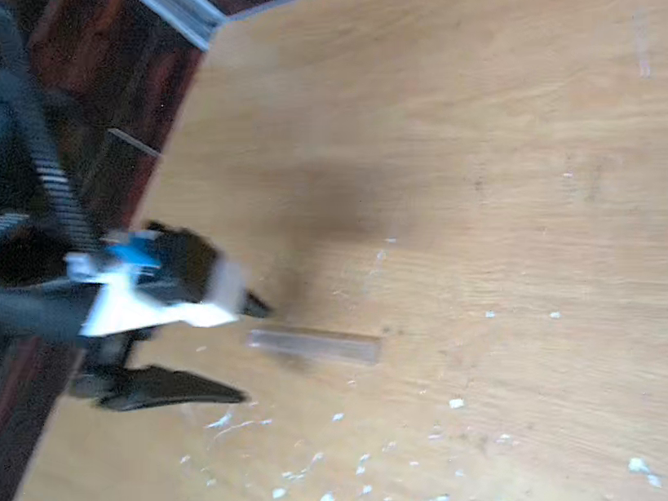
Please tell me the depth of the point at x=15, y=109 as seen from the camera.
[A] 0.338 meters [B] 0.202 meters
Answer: A
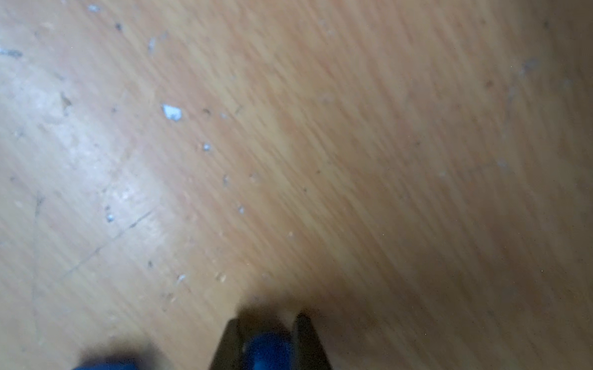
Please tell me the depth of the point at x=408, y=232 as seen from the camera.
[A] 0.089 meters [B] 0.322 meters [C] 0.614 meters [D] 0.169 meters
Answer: A
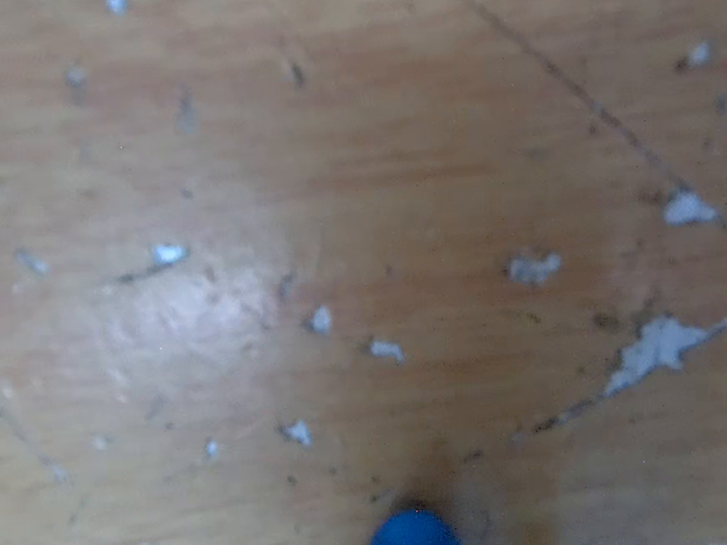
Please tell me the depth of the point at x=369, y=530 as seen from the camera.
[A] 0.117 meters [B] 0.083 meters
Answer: B
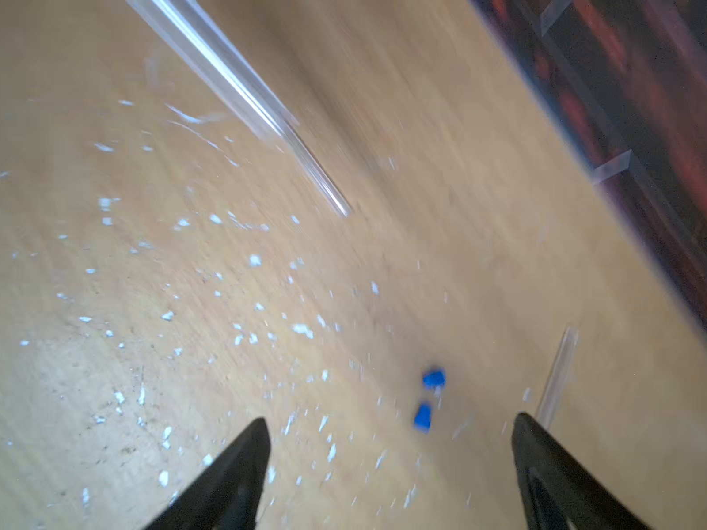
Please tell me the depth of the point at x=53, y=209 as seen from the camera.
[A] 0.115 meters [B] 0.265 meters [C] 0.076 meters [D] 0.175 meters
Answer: B
